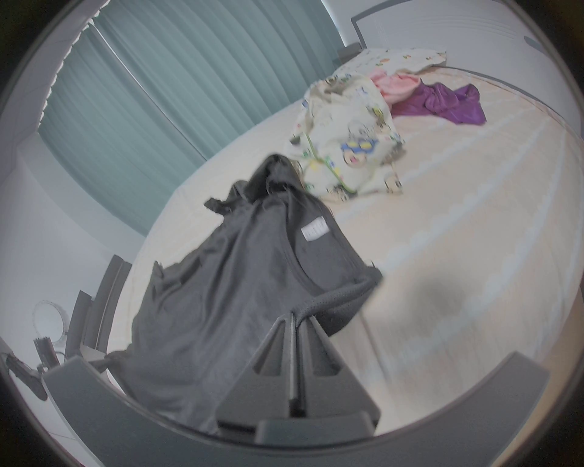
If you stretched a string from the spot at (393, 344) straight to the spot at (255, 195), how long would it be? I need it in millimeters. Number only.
259
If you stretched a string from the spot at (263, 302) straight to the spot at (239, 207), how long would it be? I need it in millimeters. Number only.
207
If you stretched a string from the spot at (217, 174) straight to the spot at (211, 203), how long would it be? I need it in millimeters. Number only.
411
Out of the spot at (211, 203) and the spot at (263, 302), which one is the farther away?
spot at (211, 203)
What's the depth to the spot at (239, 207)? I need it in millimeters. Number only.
306
